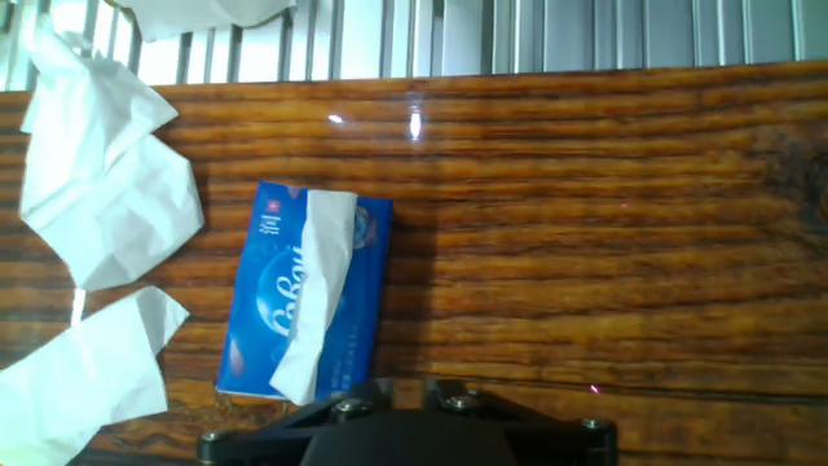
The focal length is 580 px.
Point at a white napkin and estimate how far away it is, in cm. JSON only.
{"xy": [84, 386], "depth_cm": 41.5}
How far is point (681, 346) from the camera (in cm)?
41.5
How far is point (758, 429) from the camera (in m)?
0.404
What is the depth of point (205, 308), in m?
0.427
